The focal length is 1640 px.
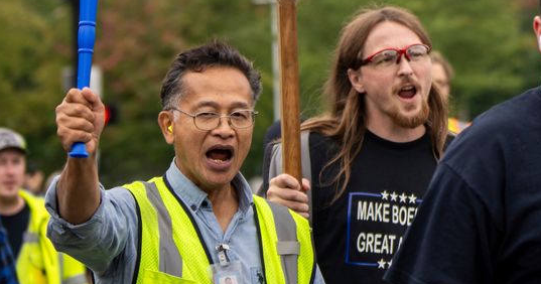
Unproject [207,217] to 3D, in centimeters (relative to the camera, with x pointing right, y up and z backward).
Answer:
(-18, -22, -473)

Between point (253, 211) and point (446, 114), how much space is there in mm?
1653

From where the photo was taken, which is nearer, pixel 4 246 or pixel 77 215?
pixel 77 215

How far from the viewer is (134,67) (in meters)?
38.7

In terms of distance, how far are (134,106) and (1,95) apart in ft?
12.3

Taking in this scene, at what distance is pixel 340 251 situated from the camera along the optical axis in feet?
19.2

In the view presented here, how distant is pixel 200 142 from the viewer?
186 inches

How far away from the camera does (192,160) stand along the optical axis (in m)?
4.72

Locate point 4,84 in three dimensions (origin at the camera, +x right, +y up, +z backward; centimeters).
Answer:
(-586, 128, -3648)

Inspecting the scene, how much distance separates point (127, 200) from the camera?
4603 millimetres

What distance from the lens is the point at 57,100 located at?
37.9 m

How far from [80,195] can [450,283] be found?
1.04 m

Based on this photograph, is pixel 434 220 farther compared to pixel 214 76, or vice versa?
pixel 214 76

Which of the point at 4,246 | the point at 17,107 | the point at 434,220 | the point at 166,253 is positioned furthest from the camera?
the point at 17,107

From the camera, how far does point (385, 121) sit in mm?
6108

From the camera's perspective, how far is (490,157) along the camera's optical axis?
3759 mm

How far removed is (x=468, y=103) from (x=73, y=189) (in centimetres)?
3891

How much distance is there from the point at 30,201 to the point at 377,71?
4062 mm

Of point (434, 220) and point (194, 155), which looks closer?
point (434, 220)

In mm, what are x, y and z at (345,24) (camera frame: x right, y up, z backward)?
(310, 489, -6805)

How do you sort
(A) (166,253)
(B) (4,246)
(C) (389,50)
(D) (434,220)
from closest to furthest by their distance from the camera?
(D) (434,220), (A) (166,253), (C) (389,50), (B) (4,246)

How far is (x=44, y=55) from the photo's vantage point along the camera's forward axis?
39.2 m

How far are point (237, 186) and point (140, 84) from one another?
3381 cm
